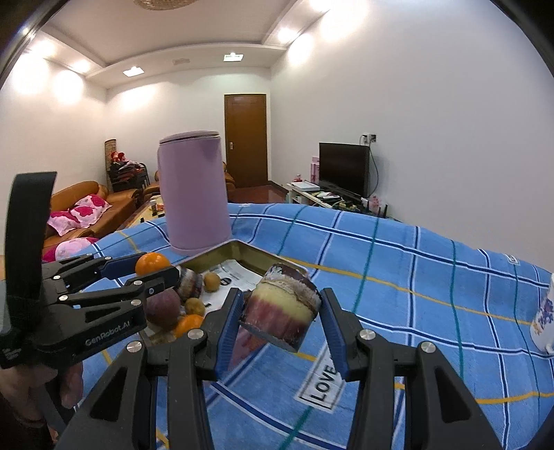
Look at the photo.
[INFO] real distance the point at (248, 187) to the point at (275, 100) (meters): 1.91
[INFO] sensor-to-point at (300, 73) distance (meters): 2.43
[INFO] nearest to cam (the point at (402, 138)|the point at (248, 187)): point at (402, 138)
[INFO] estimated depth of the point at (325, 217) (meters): 0.40
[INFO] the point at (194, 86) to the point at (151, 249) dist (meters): 4.43
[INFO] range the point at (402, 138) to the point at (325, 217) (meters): 1.38
